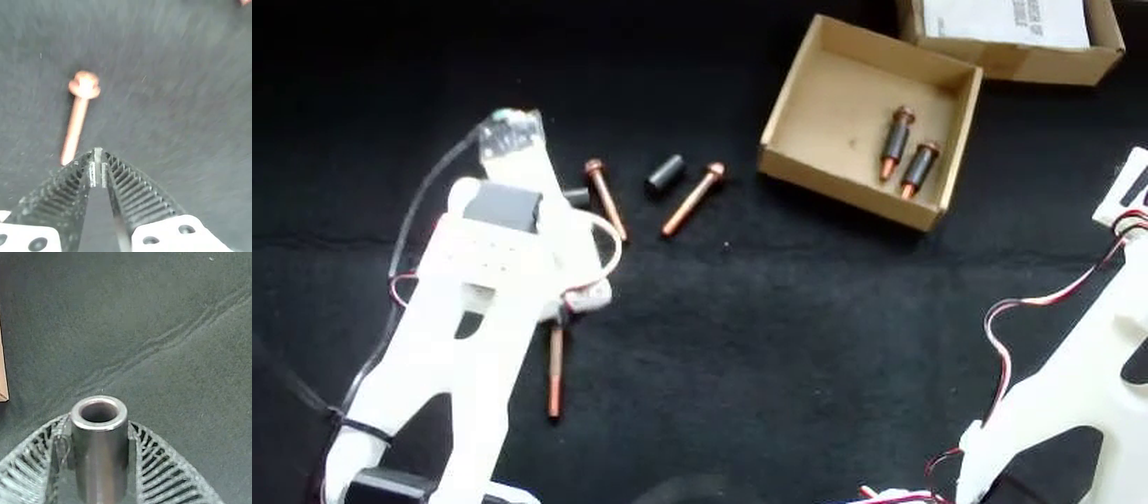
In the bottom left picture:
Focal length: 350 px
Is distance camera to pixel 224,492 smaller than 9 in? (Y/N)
N
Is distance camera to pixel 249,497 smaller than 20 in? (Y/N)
Y
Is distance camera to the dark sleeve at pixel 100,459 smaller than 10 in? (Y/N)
Y
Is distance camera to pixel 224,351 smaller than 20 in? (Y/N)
Y
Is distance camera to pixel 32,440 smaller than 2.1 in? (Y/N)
N
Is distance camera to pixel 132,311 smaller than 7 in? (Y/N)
N
